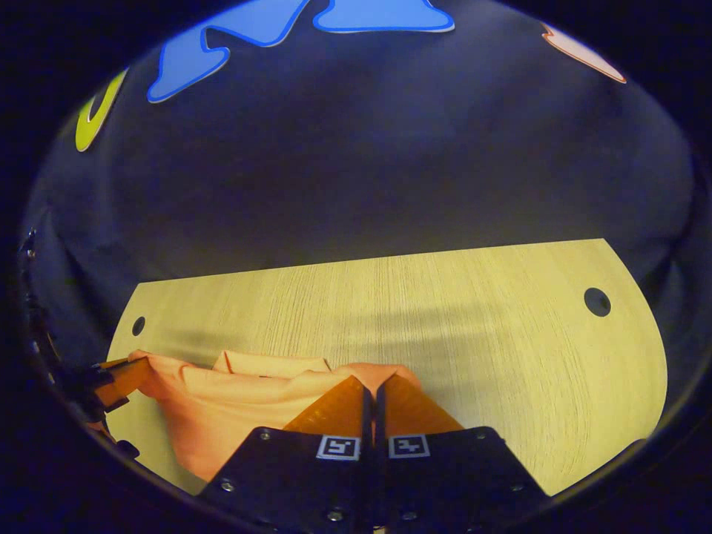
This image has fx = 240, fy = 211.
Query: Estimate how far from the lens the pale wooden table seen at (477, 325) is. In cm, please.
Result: approx. 25.6 cm
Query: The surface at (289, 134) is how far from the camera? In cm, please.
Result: approx. 22.6 cm
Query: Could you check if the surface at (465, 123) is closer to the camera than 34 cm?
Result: yep
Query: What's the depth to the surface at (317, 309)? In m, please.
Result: approx. 0.325 m
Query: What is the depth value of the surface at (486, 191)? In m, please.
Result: approx. 0.268 m
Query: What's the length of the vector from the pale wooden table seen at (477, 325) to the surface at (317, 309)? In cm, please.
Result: approx. 21.5 cm
